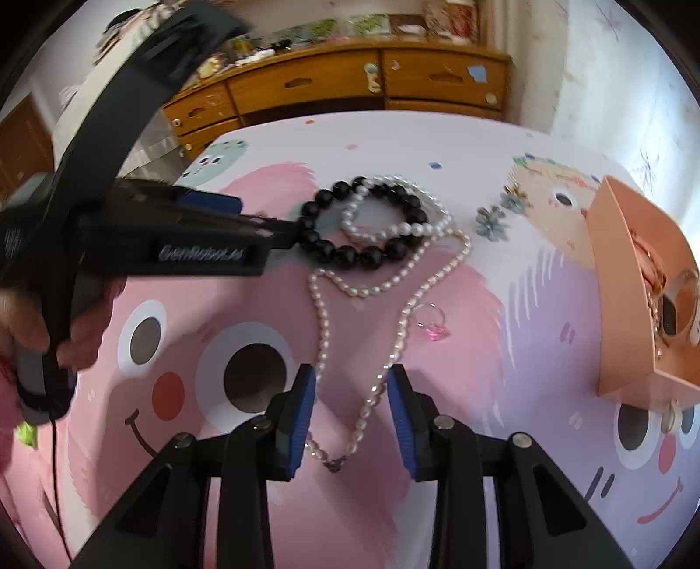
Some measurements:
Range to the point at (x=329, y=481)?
109 mm.

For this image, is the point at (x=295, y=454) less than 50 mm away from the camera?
Nope.

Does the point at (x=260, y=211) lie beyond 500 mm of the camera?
Nope.

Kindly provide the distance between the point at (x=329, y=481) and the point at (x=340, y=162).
254 mm.

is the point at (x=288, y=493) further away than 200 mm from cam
Nope.

